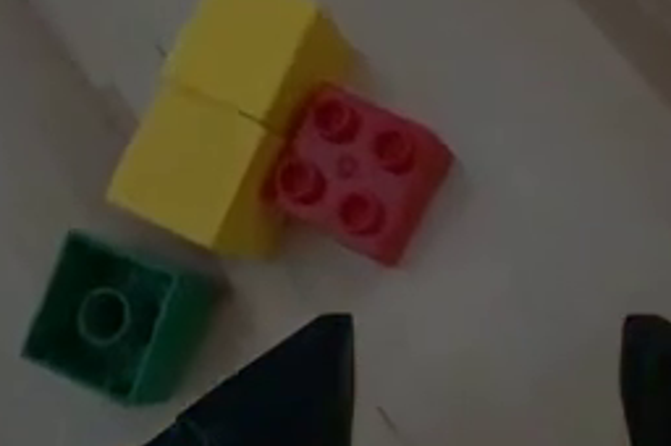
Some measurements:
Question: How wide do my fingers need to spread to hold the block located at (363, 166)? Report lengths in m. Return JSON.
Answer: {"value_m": 0.035}

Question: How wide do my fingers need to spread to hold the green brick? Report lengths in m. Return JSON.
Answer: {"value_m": 0.037}

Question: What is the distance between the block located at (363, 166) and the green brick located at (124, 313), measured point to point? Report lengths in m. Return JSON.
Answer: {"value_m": 0.068}

